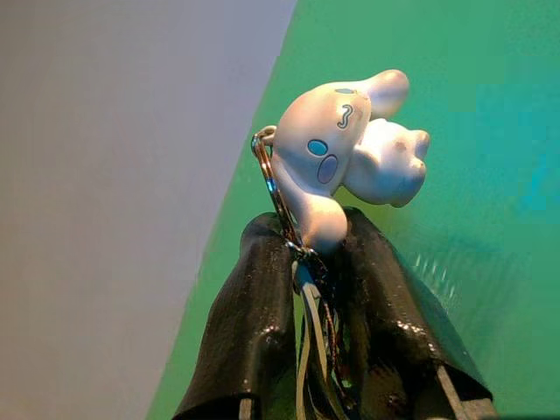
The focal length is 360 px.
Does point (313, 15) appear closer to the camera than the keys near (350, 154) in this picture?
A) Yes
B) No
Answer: B) No
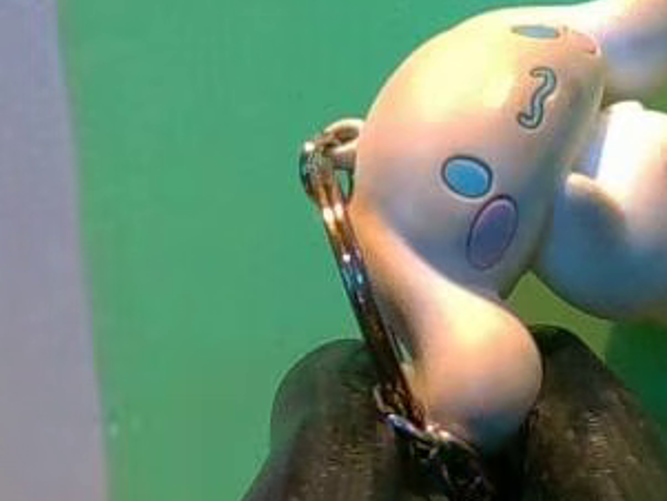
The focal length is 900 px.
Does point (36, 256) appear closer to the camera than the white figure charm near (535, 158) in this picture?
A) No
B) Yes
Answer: A) No
